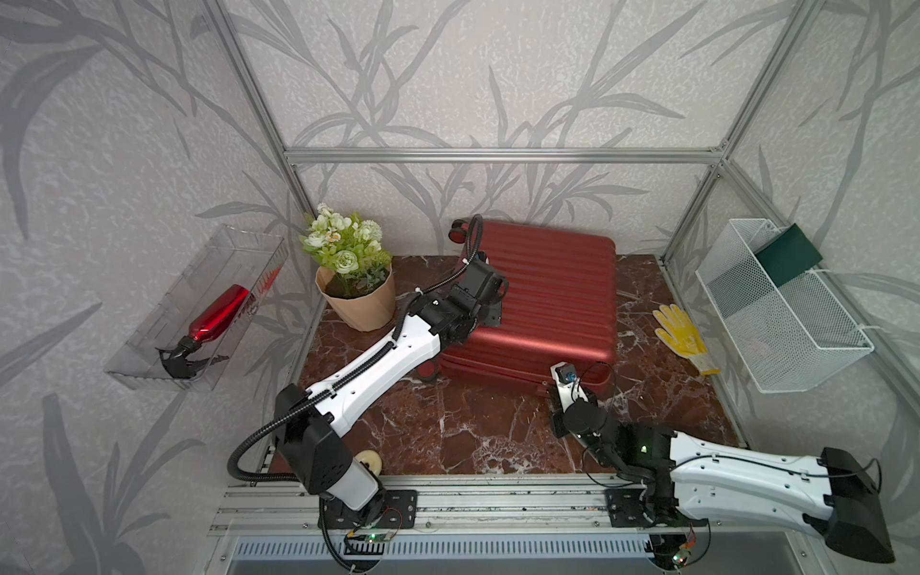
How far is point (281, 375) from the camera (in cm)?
98.4
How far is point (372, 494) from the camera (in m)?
0.633
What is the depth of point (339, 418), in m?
0.424
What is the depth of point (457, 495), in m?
0.779
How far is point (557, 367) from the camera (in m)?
0.679
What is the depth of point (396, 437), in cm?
84.8
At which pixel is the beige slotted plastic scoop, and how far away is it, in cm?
(625, 279), 117.8 cm
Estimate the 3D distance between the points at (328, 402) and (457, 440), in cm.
49.1
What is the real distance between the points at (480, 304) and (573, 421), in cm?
24.5
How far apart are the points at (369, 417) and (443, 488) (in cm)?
25.1
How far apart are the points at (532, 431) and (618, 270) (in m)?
0.634
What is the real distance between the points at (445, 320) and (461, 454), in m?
0.459
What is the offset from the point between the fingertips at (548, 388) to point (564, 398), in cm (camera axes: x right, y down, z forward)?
1.1, -1.0, -10.6
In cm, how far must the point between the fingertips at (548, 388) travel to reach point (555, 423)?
10.9
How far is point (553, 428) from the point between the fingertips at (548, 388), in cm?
11.1
